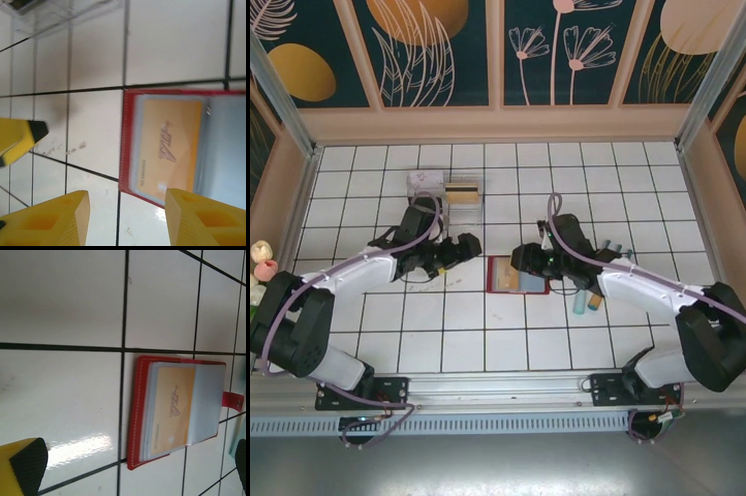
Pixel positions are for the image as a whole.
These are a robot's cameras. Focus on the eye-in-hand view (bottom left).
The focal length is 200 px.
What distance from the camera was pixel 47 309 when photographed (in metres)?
0.13

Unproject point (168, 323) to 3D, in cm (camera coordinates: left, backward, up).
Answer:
(-4.4, -19.6, 4.9)

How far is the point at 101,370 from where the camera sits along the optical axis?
0.522 feet

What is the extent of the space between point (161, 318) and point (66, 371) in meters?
0.10

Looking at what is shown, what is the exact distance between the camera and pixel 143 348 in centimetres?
18.1

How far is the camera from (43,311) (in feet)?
0.43

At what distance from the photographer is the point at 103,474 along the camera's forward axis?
0.568ft

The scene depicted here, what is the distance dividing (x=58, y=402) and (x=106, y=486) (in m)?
0.09

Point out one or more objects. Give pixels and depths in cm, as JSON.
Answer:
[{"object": "tan-orange credit card", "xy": [172, 406], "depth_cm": 20.1}, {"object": "card holder", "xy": [208, 403], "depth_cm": 24.0}]

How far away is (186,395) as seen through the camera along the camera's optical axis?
0.694 feet

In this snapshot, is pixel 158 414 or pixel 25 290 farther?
pixel 158 414

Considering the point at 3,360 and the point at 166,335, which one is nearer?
the point at 3,360

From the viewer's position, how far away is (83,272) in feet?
0.46

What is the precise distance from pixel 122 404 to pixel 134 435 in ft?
0.10

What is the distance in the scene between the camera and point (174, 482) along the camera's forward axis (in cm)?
23.5

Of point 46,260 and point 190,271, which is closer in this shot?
point 46,260

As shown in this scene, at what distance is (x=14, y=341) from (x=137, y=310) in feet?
0.32

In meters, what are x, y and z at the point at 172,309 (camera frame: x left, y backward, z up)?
(-0.049, -0.197, 0.063)
